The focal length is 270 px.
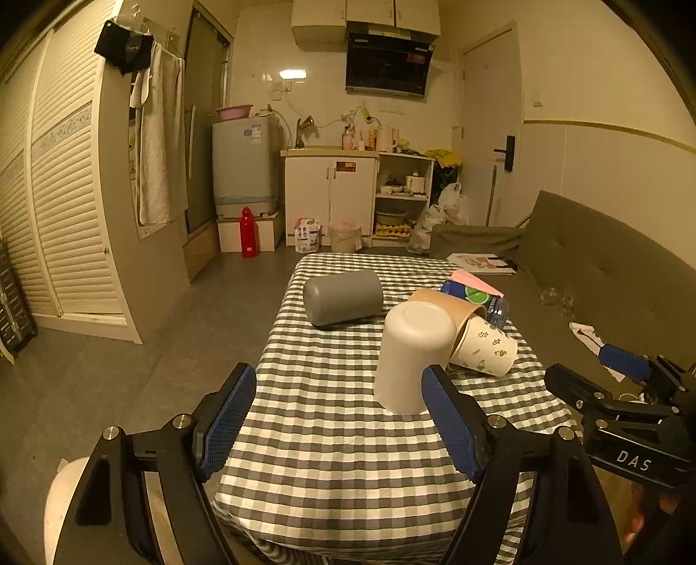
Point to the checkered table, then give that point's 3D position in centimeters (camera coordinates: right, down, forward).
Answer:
(339,435), at (0.1, 13.0, 22.9)

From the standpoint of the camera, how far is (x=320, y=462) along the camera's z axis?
0.664 ft

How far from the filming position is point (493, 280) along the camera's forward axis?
102.0 centimetres

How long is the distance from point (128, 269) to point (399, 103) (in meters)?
2.47

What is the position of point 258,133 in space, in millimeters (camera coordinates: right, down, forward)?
(-585, -1194, 1626)

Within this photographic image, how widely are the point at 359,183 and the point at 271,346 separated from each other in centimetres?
190.3

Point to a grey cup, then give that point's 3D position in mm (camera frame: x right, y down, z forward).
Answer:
[344, 297], at (8, 0, 361)

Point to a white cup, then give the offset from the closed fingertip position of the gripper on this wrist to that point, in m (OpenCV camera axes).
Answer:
(411, 357), offset (0.062, 0.016, 0.087)

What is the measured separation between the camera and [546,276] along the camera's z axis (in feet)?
3.12

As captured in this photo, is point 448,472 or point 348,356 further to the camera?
point 348,356

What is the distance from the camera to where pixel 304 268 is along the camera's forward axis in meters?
0.56

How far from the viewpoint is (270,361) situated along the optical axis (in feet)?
1.03

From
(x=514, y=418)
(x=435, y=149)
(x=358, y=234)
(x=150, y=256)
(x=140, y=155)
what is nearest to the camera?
(x=514, y=418)

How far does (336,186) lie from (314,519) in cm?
209.4

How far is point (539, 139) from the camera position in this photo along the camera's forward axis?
3.305 feet

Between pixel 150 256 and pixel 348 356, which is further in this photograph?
pixel 150 256

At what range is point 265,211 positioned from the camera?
6.410 feet

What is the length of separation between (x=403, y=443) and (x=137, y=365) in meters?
1.17

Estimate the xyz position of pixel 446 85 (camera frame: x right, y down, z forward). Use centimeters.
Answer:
(103.7, -203.5, 180.7)

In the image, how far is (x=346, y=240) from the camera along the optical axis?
1921 millimetres
